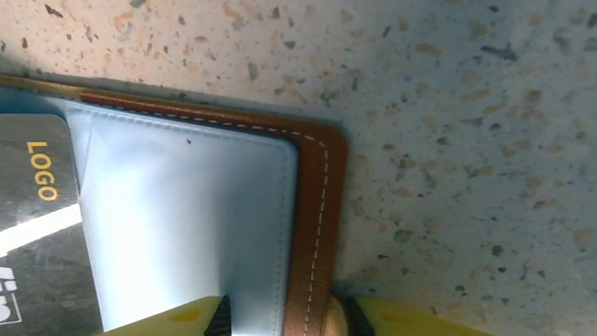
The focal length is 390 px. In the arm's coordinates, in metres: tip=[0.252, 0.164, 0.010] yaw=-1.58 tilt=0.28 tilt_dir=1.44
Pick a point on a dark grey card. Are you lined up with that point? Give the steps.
Dark grey card: pixel (16, 229)
Going straight down, the gripper lands at: (288, 315)
Error right in the image ~ -0.066 m
Error up in the image ~ 0.020 m
Image right, in the arm's axes = (cos(yaw), sin(yaw)) = (cos(-1.58), sin(-1.58)) = (-0.009, -1.000)
Image up, in the arm's axes = (-sin(yaw), cos(yaw)) = (1.000, -0.009)
Move = error right * image right + error up * image up = -0.066 * (-0.009, -1.000) + 0.020 * (1.000, -0.009) = (0.021, 0.066) m
Goal = tip + move = (0.252, 0.164) + (0.021, 0.066) = (0.273, 0.230) m
Distance to move = sqrt(0.021**2 + 0.066**2) = 0.069 m
Lined up (within 0.02 m)? 0.069 >= 0.02, so no
